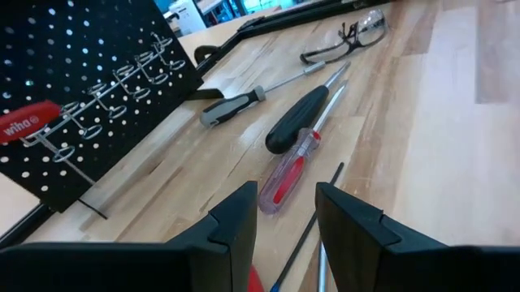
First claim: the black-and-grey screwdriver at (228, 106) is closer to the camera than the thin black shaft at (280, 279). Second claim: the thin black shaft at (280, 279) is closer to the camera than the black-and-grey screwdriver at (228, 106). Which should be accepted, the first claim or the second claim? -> the second claim
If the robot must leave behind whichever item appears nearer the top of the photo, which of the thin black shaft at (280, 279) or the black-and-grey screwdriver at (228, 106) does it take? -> the thin black shaft
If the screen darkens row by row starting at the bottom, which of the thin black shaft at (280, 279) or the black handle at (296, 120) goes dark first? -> the thin black shaft
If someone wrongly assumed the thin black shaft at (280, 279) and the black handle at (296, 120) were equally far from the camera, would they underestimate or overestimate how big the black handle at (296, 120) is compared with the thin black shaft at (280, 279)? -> underestimate
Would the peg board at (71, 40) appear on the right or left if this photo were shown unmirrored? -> left
